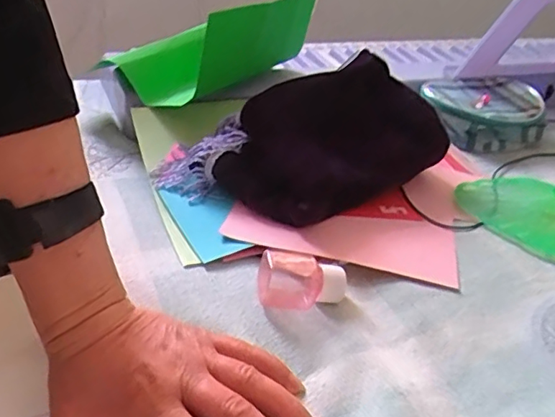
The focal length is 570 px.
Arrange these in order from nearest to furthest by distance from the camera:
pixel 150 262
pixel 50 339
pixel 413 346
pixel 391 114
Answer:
pixel 50 339 < pixel 413 346 < pixel 150 262 < pixel 391 114

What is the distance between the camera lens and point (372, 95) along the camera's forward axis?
0.544 meters

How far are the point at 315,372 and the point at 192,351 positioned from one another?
0.074 metres

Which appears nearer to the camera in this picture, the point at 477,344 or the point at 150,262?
the point at 477,344

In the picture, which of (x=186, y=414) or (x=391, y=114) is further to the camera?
(x=391, y=114)

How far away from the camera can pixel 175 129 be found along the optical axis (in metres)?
0.516

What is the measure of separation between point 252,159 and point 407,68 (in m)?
0.426

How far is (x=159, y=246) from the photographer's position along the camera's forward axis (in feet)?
1.396

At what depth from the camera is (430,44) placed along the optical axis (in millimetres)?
751

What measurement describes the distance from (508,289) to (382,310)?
10.3 centimetres

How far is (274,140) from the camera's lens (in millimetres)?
452

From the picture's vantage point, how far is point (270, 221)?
1.414ft

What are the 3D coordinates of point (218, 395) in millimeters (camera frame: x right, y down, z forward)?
(-31, 97, 299)

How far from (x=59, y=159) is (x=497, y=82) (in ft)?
1.573

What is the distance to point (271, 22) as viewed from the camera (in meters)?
0.590

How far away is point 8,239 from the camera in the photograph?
0.309m

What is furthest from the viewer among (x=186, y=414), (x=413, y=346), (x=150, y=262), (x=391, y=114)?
(x=391, y=114)

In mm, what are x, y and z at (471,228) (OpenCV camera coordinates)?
(158, 16, 467)

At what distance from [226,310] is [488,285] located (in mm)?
195

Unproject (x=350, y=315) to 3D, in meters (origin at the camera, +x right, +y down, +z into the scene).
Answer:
(0.049, 0.072, 0.383)

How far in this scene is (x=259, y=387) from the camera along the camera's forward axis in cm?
31.2

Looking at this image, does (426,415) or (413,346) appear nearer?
(426,415)

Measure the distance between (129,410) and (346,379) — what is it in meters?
0.122
